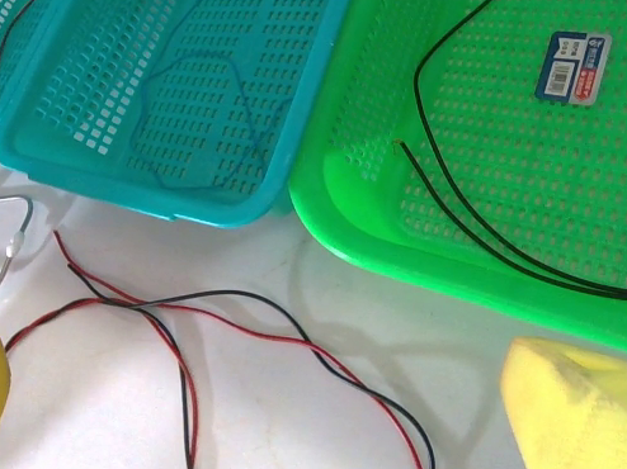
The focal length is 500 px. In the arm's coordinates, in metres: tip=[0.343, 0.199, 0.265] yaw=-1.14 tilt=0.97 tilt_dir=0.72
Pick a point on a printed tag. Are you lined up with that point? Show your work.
Printed tag: pixel (575, 62)
Spot straight below the gripper: (411, 401)
Error right in the image: about 0.135 m
Error up in the image: about 0.207 m
Image right, in the arm's axes = (cos(yaw), sin(yaw)) = (cos(-1.14), sin(-1.14)) = (0.418, -0.909)
Image up, in the arm's axes = (-sin(yaw), cos(yaw)) = (0.909, 0.418)
Move = error right * image right + error up * image up = 0.135 * (0.418, -0.909) + 0.207 * (0.909, 0.418) = (0.245, -0.036) m
Goal = tip + move = (0.343, 0.199) + (0.245, -0.036) = (0.588, 0.163) m
Length of the move = sqrt(0.245^2 + (-0.036)^2) = 0.248 m
Lined up (within 0.02 m)? 0.248 >= 0.02, so no
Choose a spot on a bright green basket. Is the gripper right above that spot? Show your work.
Bright green basket: pixel (559, 174)
Spot straight below the gripper: (411, 401)
Error right in the image: about 0.107 m
Error up in the image: about 0.130 m
Image right, in the arm's axes = (cos(yaw), sin(yaw)) = (cos(-1.14), sin(-1.14)) = (0.418, -0.909)
Image up, in the arm's axes = (-sin(yaw), cos(yaw)) = (0.909, 0.418)
Move = error right * image right + error up * image up = 0.107 * (0.418, -0.909) + 0.130 * (0.909, 0.418) = (0.163, -0.043) m
Goal = tip + move = (0.343, 0.199) + (0.163, -0.043) = (0.506, 0.156) m
Length of the move = sqrt(0.163^2 + (-0.043)^2) = 0.169 m
Lined up (within 0.02 m)? 0.169 >= 0.02, so no
